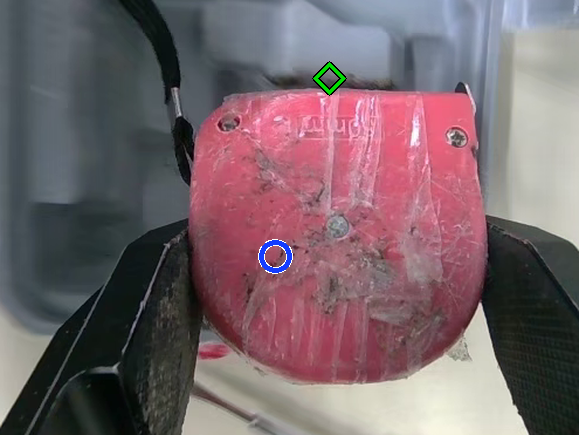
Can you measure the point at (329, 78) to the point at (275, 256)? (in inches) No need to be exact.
Estimated: 2 in.
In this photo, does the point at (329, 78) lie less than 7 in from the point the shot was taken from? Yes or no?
yes
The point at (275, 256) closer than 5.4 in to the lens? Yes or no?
yes
